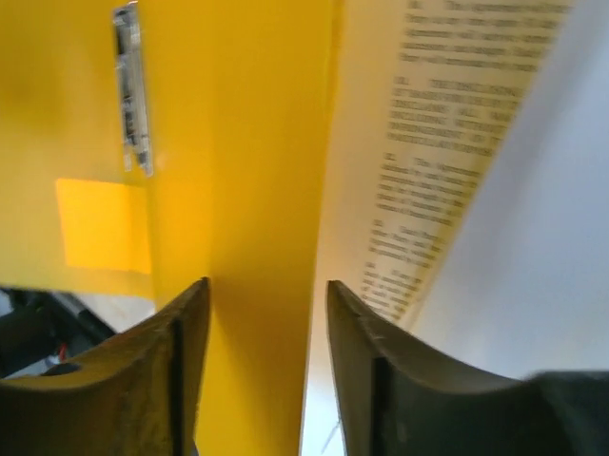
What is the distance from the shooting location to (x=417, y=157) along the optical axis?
17.1 cm

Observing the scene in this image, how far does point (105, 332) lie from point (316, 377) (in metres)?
0.254

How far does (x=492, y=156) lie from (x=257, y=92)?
9.7cm

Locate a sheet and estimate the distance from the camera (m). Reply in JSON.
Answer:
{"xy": [446, 142], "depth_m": 0.162}

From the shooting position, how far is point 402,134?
6.74 inches

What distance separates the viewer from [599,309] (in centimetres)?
15.0

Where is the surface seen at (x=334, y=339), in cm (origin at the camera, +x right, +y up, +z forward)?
(0.9, -3.6, 13.2)

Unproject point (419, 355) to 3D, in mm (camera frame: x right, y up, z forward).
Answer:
(23, -25, 83)

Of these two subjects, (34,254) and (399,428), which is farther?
(34,254)

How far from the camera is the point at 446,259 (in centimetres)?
17.6

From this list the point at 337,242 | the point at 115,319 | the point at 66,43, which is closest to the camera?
the point at 337,242

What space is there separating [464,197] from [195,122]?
0.126m

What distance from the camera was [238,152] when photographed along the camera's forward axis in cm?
18.2

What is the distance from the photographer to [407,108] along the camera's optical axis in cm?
16.7

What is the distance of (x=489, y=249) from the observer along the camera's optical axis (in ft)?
0.541

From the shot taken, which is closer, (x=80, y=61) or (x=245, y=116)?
(x=245, y=116)

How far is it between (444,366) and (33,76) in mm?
323

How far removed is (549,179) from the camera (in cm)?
14.7
